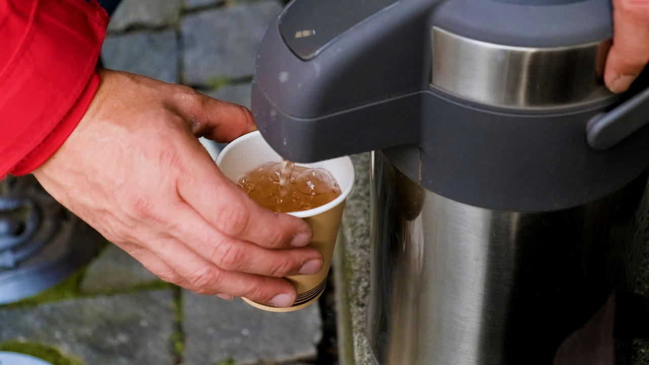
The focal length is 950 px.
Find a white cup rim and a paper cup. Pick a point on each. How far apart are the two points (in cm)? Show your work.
White cup rim: pixel (308, 211), depth ≈ 50.2 cm
Paper cup: pixel (315, 217), depth ≈ 50.8 cm
Difference across the image ≈ 0.5 cm
Depth difference = 50.8 − 50.2 = 0.6 cm
Distance = √(difference across the image² + depth difference²) = √(0.5² + 0.6²) = 0.8 cm
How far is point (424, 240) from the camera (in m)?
0.515
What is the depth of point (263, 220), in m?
0.491
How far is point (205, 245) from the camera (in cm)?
49.7
